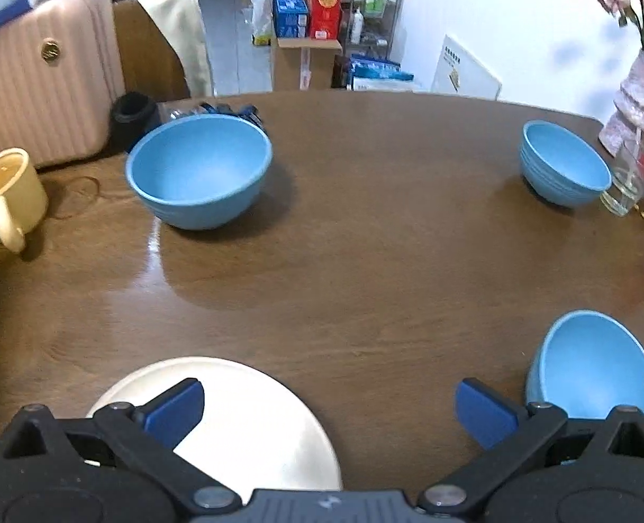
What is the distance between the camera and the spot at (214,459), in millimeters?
266 millimeters from the camera.
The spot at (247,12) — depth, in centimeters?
298.3 centimeters from the camera.
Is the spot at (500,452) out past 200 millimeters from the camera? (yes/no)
No
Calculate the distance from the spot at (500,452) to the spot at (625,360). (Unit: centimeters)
It comes to 34.4 centimeters.
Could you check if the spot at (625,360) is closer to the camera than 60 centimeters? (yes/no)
Yes
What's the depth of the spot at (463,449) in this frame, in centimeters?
Approximately 29.1 centimeters.
